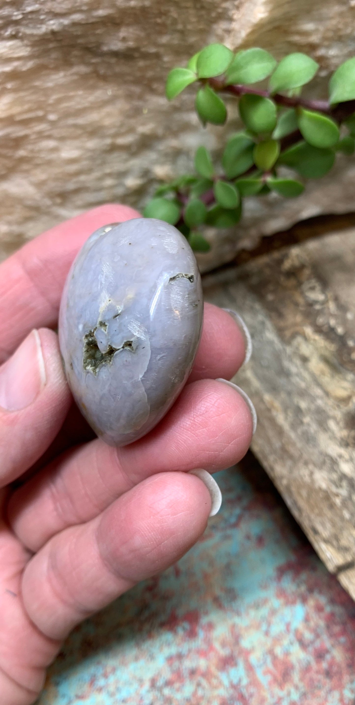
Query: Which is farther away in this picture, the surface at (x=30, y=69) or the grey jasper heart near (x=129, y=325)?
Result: The surface at (x=30, y=69)
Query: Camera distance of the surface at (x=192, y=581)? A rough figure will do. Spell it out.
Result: Twenty centimetres
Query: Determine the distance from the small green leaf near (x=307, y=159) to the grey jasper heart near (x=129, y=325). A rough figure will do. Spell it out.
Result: Seven centimetres
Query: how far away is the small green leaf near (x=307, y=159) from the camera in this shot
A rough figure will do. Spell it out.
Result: Nineteen centimetres
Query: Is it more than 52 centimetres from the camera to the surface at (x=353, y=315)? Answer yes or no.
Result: No
